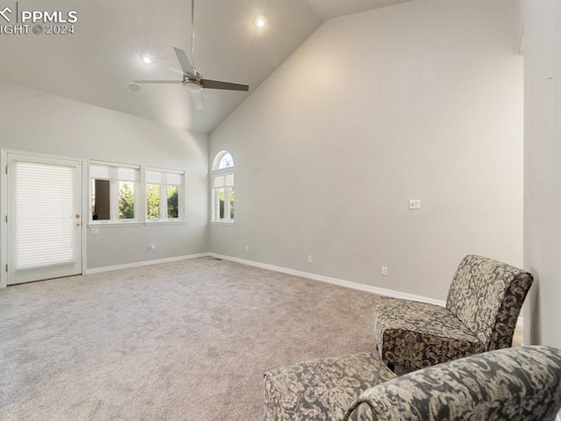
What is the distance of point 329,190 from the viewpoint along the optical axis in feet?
14.8

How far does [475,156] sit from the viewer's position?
129 inches

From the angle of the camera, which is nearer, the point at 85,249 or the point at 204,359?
the point at 204,359

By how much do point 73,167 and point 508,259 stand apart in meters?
6.78

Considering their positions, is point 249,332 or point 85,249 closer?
point 249,332

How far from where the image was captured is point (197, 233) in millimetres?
6626

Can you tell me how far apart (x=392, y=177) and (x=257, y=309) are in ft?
8.69

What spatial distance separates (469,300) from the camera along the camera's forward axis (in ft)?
6.55

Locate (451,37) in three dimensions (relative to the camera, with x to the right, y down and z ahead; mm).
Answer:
(2161, -2197, 3398)

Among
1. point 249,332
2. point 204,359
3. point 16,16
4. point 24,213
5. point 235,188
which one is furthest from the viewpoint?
point 235,188

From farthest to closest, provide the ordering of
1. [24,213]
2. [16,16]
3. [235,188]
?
1. [235,188]
2. [24,213]
3. [16,16]

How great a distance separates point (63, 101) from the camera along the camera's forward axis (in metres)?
4.50

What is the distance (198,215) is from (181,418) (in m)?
5.45

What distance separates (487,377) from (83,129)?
6197 millimetres

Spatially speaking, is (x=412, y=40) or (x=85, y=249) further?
(x=85, y=249)

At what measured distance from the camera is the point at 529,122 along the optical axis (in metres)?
1.94

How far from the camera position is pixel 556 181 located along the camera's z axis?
1311mm

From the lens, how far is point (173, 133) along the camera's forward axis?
6130 mm

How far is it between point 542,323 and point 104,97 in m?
6.38

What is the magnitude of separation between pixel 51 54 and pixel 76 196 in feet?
7.58

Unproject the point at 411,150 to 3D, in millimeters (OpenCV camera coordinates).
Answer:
(1812, -833, 3711)

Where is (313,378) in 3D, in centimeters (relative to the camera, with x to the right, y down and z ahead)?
(15, 77, 120)

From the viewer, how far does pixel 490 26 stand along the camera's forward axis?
3158mm
